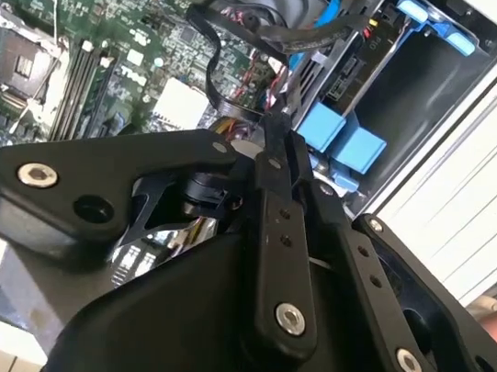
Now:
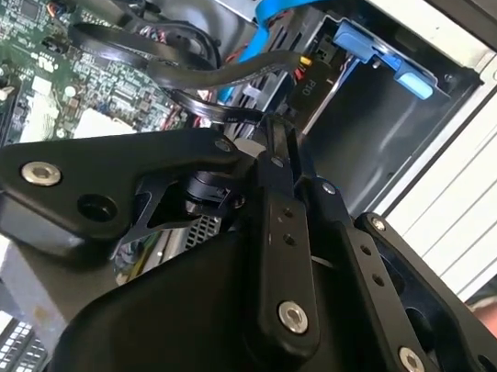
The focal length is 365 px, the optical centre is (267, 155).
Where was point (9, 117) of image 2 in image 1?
[106, 83]
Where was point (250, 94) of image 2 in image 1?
[317, 60]
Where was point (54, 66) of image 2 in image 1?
[147, 41]
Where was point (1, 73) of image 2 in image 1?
[105, 46]
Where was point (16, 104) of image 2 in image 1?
[112, 72]
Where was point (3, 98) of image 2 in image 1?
[106, 66]
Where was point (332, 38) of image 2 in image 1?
[394, 5]
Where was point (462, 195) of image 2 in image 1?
out of view
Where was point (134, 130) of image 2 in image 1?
[208, 98]
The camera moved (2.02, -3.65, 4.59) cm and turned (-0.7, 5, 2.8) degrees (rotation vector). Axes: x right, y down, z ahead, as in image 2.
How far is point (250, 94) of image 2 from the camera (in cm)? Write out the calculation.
Same point in image 1: (317, 60)
Lens distortion: small
Corrected for the turn = (317, 60) rotated by (0.7, -5, -2.8) degrees = (280, 54)
Parallax in y = 54 − 94 = -40 px
Pixels from centre = 54 − 155 = -101 px
Depth = (focal length × move down − pixels from centre × move ahead) ÷ parallax = (365 × (-3.65) − (-101) × 4.59) ÷ (-40) = (-1332.25 − (-463.59)) ÷ (-40) = -868.66 ÷ (-40) = 21.7 cm
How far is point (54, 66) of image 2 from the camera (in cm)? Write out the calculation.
Same point in image 1: (147, 41)
Lens distortion: small
Corrected for the turn = (147, 41) rotated by (0.7, -5, -2.8) degrees = (104, 39)
Parallax in x = 104 − 54 = 50 px
Pixels from centre = 104 − 267 = -163 px
Depth = (focal length × move right − pixels from centre × move ahead) ÷ parallax = (365 × 2.02 − (-163) × 4.59) ÷ 50 = (737.3 − (-748.17)) ÷ 50 = 1485.47 ÷ 50 = 29.7 cm
